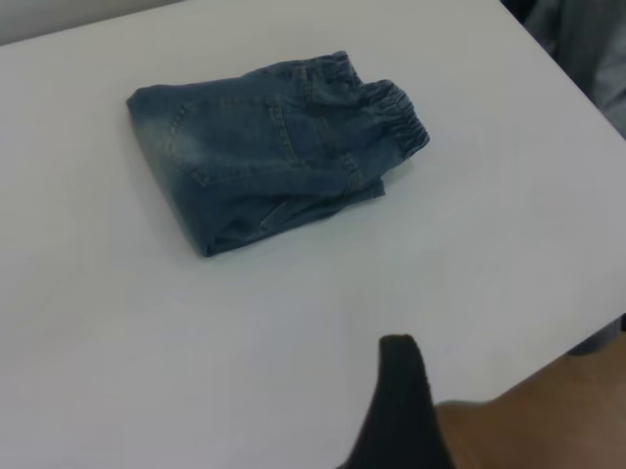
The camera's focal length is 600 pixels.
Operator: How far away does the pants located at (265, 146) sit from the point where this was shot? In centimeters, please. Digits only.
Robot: 59.6
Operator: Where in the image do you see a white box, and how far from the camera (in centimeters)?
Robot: Not in frame.
